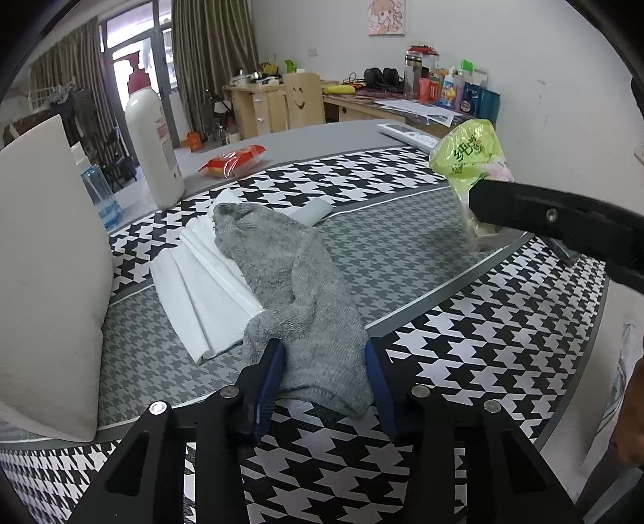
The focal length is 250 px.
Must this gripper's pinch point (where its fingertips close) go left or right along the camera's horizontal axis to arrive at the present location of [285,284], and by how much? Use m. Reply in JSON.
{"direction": "left", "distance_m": 0.020}

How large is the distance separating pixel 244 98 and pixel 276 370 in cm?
254.5

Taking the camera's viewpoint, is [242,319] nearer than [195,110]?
Yes

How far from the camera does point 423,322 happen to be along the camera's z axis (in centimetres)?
14.1

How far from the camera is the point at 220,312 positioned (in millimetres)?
144

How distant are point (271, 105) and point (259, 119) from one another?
26.1 centimetres

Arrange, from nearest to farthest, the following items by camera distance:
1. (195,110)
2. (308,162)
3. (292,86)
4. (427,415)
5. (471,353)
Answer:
(427,415) < (471,353) < (308,162) < (292,86) < (195,110)

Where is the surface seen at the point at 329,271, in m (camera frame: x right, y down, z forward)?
(0.003, -0.005, 0.142)

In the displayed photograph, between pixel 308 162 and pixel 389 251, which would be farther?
pixel 308 162

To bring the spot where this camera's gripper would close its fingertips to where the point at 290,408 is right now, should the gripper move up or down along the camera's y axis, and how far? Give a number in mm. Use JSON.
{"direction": "down", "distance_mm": 29}

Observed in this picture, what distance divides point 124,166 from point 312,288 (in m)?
3.297

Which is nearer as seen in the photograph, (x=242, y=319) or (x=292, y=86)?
(x=242, y=319)

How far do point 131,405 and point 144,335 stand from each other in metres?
0.051

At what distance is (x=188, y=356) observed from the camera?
5.03 inches

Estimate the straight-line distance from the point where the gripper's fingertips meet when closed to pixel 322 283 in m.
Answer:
0.033

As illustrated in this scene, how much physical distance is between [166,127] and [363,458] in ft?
1.096

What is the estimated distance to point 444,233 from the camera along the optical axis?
0.641 ft

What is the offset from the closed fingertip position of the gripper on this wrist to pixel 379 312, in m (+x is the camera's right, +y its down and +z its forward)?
(0.034, -0.015, 0.016)

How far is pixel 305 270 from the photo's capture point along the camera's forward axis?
135mm

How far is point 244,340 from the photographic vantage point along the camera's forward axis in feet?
0.389

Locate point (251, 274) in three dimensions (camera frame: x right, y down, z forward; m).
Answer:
(-0.039, -0.003, 0.131)

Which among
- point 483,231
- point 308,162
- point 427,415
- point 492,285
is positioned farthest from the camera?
point 308,162

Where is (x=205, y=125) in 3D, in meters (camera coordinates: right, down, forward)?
(-1.539, -2.000, 2.481)

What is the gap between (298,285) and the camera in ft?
0.431

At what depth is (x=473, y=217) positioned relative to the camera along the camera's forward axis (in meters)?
0.092

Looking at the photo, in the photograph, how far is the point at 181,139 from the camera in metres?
2.707

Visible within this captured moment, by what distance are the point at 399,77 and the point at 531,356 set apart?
4.567 feet
